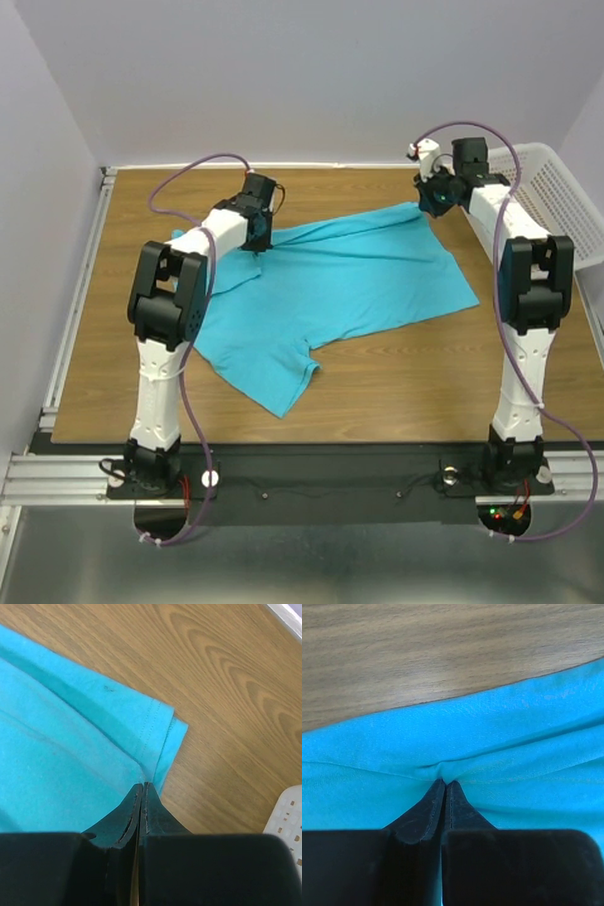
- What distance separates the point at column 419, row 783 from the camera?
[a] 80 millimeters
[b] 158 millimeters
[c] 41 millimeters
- b
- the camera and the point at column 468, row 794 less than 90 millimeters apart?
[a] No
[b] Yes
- a
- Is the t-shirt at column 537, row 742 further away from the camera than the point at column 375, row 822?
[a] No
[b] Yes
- a
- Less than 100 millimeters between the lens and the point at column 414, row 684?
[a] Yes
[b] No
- b
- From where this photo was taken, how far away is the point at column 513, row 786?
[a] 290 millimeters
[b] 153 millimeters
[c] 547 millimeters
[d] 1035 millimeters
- b
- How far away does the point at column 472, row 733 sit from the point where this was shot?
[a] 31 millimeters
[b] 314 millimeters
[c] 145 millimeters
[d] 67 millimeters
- c
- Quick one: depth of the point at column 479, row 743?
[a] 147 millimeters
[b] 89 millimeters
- a
